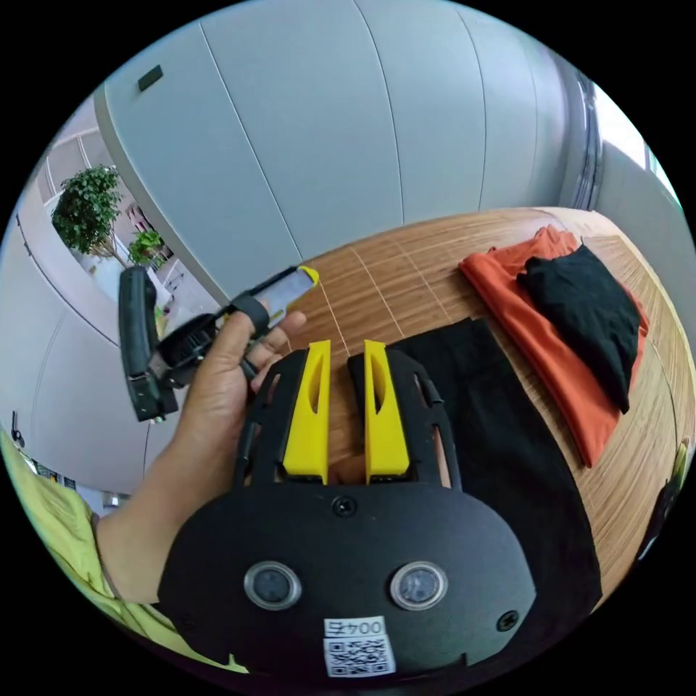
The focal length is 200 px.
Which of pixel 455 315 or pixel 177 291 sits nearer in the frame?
pixel 455 315

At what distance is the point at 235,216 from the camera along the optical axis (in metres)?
0.69

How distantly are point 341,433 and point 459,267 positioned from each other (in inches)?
11.98

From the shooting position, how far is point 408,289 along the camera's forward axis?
28.1 centimetres

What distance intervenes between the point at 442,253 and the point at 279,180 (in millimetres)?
756

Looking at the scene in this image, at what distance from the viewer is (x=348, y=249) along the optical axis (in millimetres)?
346

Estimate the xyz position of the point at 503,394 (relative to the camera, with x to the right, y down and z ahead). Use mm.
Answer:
(175, 47, 183)

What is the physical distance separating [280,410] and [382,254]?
325mm

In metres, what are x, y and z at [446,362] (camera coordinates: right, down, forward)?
(0.116, 0.012, 0.216)

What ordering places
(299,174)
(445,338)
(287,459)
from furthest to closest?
(299,174) → (445,338) → (287,459)

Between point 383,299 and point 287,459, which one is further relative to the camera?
point 383,299

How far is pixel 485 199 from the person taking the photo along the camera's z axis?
0.91m

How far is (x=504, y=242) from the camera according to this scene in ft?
0.97

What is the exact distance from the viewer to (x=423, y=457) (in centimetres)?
6.0

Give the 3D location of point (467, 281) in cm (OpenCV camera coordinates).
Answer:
(19.1, -11.1, 27.4)

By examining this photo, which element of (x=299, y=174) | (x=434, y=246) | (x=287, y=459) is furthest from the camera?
(x=299, y=174)

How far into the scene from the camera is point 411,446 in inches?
2.53

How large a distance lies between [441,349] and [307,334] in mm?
177

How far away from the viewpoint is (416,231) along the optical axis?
1.110ft

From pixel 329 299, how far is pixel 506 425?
28.3 centimetres

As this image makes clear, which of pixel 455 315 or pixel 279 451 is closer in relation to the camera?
pixel 279 451

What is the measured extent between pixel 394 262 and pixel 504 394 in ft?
0.82

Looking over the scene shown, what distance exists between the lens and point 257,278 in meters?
1.03
